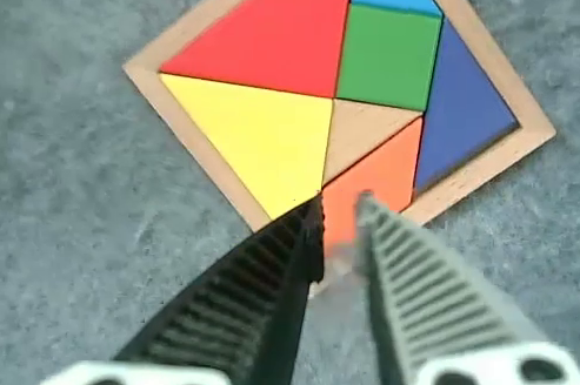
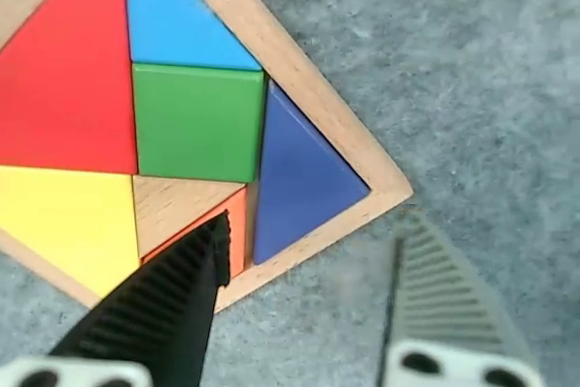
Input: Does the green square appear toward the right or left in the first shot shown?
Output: right
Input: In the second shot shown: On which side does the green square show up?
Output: left
